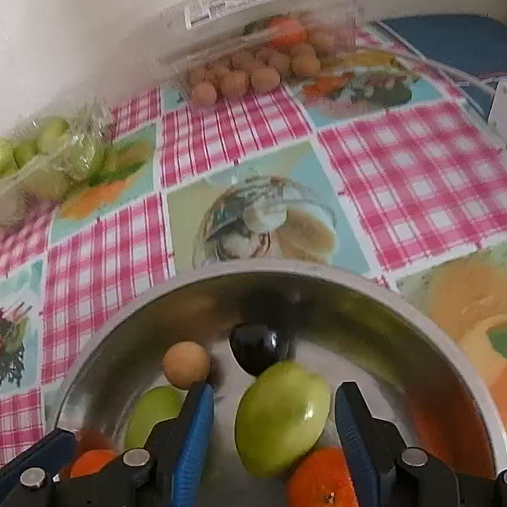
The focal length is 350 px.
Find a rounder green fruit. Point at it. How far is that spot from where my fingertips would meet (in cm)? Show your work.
Where the fingertips would meet: at (273, 398), depth: about 12.9 cm
Rounder green fruit: at (283, 410), depth: about 13.8 cm
Ahead = object depth - fingertip depth = 13.8 - 12.9 = 0.9 cm
Right of the fingertips: about 0.4 cm
Down from the fingertips: about 0.8 cm
Distance = sqrt(ahead^2 + right^2 + down^2) = sqrt(0.9^2 + 0.4^2 + 0.8^2) = 1.3 cm
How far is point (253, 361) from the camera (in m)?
0.170
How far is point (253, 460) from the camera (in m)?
0.139
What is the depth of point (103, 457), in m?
0.158
